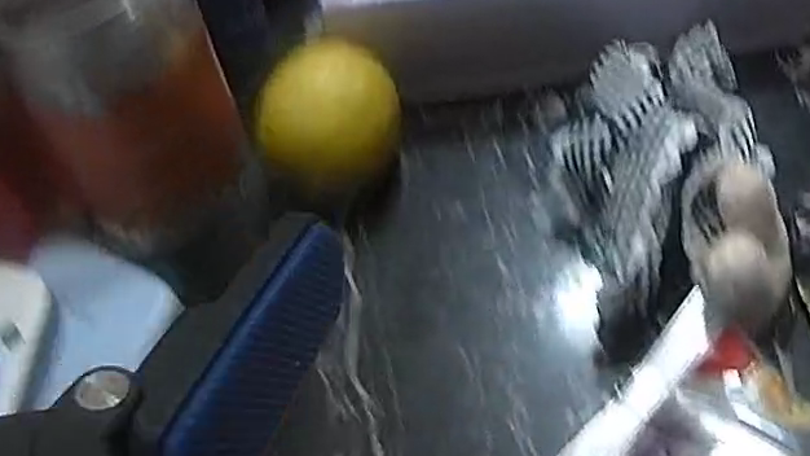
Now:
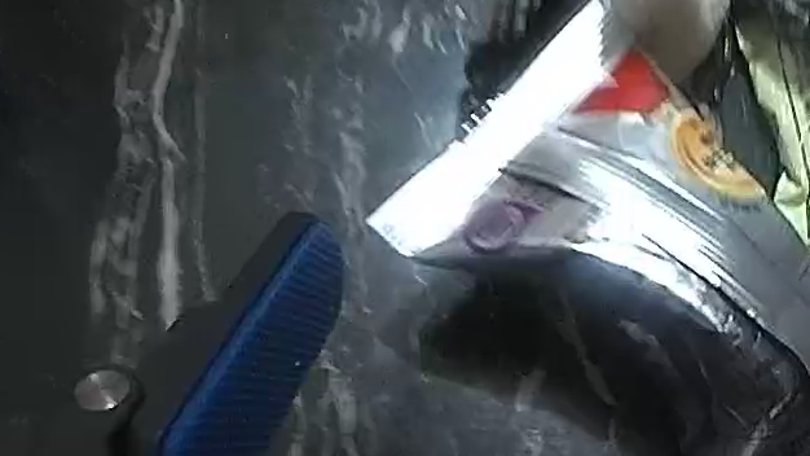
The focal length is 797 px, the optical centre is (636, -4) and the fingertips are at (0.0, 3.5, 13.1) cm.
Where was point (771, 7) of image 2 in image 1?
out of view
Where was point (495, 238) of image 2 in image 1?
out of view
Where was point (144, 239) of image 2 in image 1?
out of view
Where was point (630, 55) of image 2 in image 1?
[727, 330]
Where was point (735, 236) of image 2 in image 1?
[806, 454]
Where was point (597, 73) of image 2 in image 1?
[704, 346]
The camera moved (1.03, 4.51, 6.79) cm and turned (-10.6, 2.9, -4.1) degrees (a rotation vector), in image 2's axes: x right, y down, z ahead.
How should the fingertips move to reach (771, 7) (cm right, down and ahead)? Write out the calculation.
Match in image 1: out of view, so can't triangulate
Depth ≈ 19.9 cm
Right of the camera = (x - centre x) * depth / focal length = (771 - 636) * 19.9 / 797 = 3.4 cm
Down from the camera = (y - centre y) * depth / focal length = (7 - (-4)) * 19.9 / 797 = 0.3 cm
Offset = (right, down, depth) - fingertips = (3.4, 0.3, 19.9) - (0.0, 3.5, 13.1) = (3.4, -3.2, 6.8) cm
Would closing now pinch that exact spot? no
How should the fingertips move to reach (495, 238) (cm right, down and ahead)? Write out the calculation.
Match in image 1: out of view, so can't triangulate
Depth ≈ 13.3 cm
Right of the camera ≈ -2.5 cm
Down from the camera ≈ 4.2 cm
Offset = (right, down, depth) - fingertips = (-2.5, 4.2, 13.3) - (0.0, 3.5, 13.1) = (-2.5, 0.7, 0.2) cm
Would closing now pinch that exact spot? maybe
